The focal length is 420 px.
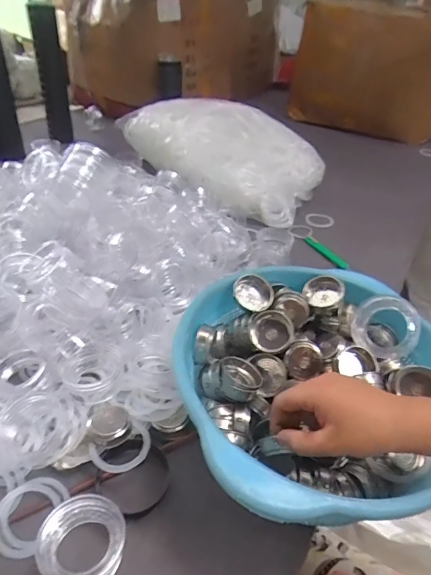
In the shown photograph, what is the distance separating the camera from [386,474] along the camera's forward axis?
37.9cm

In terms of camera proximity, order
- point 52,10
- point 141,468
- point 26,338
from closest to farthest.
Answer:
point 141,468, point 26,338, point 52,10

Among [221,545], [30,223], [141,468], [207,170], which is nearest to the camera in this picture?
[221,545]

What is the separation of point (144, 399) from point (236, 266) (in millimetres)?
267

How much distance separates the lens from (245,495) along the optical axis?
29.3cm

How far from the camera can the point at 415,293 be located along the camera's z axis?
1691 millimetres

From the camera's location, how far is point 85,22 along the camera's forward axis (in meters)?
1.279

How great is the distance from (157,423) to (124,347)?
9.8cm

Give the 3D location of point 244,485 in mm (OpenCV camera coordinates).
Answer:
(21, 141, 296)

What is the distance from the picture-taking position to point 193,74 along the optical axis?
1.319 m

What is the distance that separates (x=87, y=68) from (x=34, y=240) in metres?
1.084

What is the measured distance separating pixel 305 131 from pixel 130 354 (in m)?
1.298

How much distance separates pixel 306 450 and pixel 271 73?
1.935m

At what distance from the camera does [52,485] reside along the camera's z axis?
15.62 inches

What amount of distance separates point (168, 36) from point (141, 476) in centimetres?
123.1

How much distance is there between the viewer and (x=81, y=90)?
1.425 meters

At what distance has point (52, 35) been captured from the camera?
105.5 centimetres

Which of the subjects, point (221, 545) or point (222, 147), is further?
point (222, 147)

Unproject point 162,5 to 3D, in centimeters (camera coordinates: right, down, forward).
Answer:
(-14.7, -78.7, 116.0)

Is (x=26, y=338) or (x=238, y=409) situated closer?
(x=238, y=409)

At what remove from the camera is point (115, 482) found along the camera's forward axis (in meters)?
0.407

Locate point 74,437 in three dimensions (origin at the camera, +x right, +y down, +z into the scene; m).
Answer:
(-0.146, 0.155, 0.430)

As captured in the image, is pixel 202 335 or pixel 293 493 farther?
pixel 202 335
